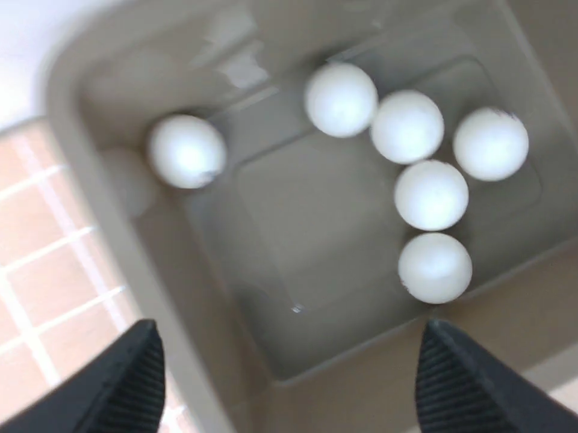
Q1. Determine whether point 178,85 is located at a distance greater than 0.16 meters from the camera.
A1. Yes

